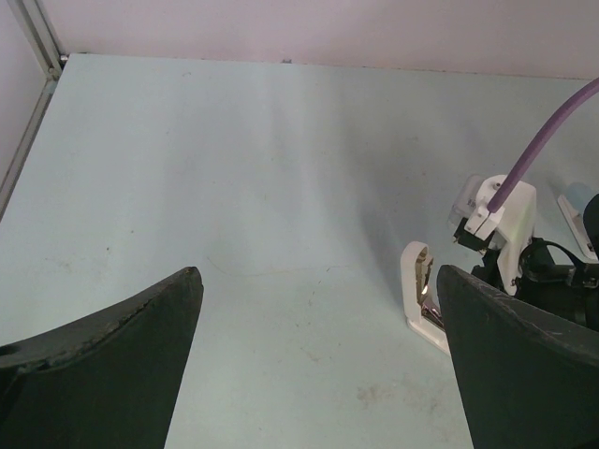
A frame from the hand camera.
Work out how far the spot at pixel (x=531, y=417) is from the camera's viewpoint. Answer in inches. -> 3.1
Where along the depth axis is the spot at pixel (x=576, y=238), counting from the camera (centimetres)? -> 51.8
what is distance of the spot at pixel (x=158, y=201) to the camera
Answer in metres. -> 0.503
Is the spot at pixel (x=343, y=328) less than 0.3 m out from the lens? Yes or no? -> No.
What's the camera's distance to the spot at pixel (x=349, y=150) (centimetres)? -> 57.9
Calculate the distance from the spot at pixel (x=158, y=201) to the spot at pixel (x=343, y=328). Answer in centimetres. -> 27.1
